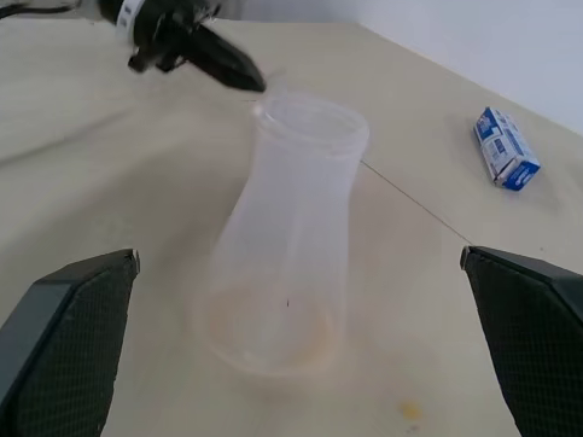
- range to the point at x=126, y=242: 30.7 centimetres
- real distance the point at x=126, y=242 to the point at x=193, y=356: 10.1 centimetres
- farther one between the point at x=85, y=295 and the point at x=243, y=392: The point at x=243, y=392
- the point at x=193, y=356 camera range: 24.7 centimetres
